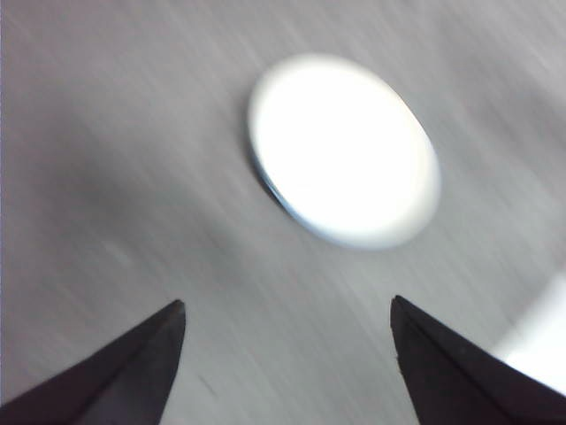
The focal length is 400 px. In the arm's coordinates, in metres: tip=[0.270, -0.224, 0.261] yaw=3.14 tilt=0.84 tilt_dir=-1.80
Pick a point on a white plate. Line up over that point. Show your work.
White plate: pixel (342, 151)
Going straight down, the gripper lands at: (221, 372)
Offset right in the image ~ 0.115 m
Offset up in the image ~ 0.225 m
Image right, in the arm's axes = (cos(yaw), sin(yaw)) = (cos(3.14), sin(3.14)) = (-1.000, 0.002)
Image up, in the arm's axes = (-sin(yaw), cos(yaw)) = (-0.002, -1.000)
Move = offset right * image right + offset up * image up = 0.115 * (-1.000, 0.002) + 0.225 * (-0.002, -1.000) = (-0.115, -0.225) m
Target = tip + move = (0.270, -0.224) + (-0.115, -0.225) = (0.155, -0.449) m
Length of the move = sqrt((-0.115)**2 + (-0.225)**2) = 0.253 m
Already lined up (within 0.02 m)? 0.253 >= 0.02, so no
